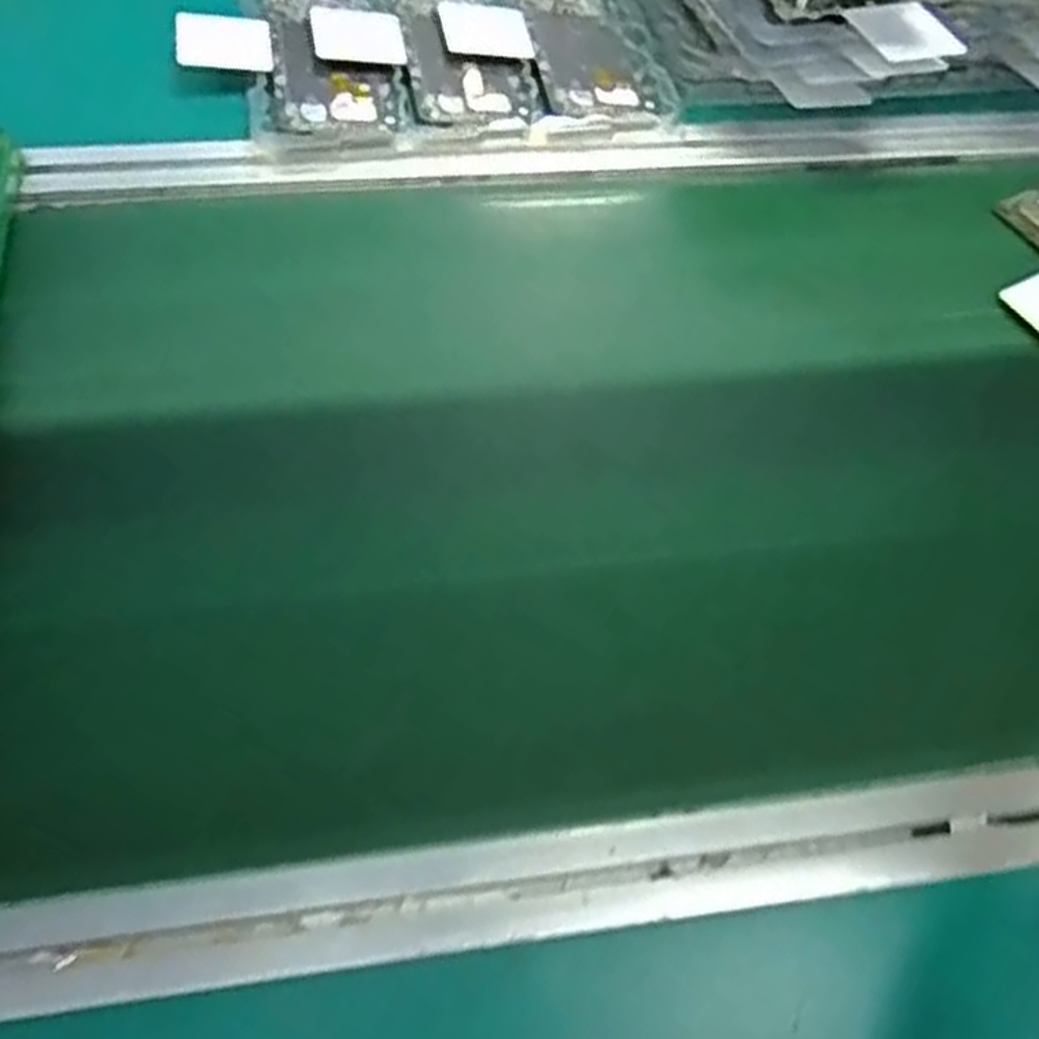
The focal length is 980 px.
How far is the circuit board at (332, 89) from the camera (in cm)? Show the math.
Opposite edges: (264, 88), (406, 89)
Real size ≈ 9.3 cm
Size in pixels = √((406 - 264)² + (89 - 88)²) = 142 px
Distance from the camera = focal length × real size / size in pixels = 980 × 9.3 / 142 = 64.2 cm
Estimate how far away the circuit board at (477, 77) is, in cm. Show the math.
Opposite edges: (409, 85), (541, 85)
Real size ≈ 8.8 cm
Size in pixels = 541 - 409 = 132 px
Distance from the camera = focal length × real size / size in pixels = 980 × 8.8 / 132 = 65.3 cm
